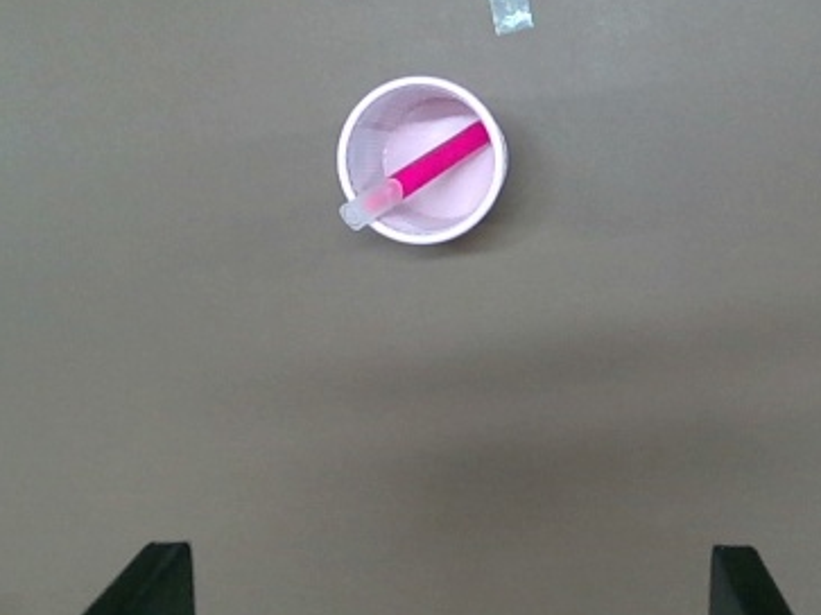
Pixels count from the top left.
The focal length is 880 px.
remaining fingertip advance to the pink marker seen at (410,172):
33.6 cm
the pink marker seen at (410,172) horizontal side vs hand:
Left
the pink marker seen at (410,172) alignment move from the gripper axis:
4.7 cm to the left; 6.7 cm up
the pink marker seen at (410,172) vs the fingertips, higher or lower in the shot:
Higher
